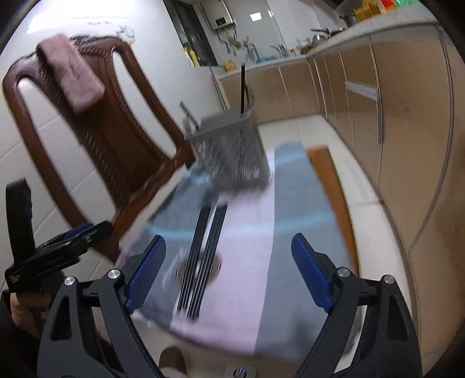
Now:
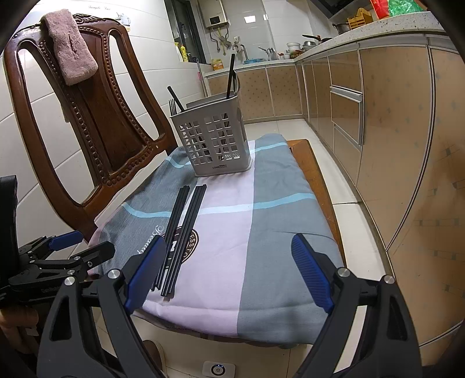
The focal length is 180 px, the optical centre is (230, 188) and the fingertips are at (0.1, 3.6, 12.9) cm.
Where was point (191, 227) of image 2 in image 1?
[214, 248]
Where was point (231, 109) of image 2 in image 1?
[247, 124]
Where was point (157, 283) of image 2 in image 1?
[183, 305]
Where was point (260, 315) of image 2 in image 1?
[279, 335]
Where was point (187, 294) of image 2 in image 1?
[211, 316]
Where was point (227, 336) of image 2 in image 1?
[247, 355]
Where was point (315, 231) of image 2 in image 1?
[332, 251]
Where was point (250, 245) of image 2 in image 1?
[271, 266]
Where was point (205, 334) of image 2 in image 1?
[227, 350]
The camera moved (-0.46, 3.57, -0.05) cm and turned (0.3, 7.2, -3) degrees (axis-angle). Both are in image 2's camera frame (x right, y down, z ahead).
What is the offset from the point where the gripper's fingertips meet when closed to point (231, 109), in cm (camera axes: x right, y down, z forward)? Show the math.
In image 1: (247, 124)
Lens distortion: too large to triangulate
Depth ≈ 31.3 cm
Right of the camera ≈ 0.1 cm
Down from the camera ≈ -14.8 cm
From the fingertips = (right, down, depth) − fingertips = (0.1, -14.8, 31.3) − (0.1, 3.6, 12.9) = (0.0, -18.4, 18.4) cm
Is that point where the fingertips would close? no
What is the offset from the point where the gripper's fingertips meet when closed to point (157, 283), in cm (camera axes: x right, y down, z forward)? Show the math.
In image 1: (183, 305)
Lens distortion: too large to triangulate
Depth ≈ 19.8 cm
Right of the camera ≈ -9.6 cm
Down from the camera ≈ 12.5 cm
From the fingertips = (right, down, depth) − fingertips = (-9.6, 12.5, 19.8) − (0.1, 3.6, 12.9) = (-9.7, 8.9, 6.9) cm
Is that point where the fingertips would close? no
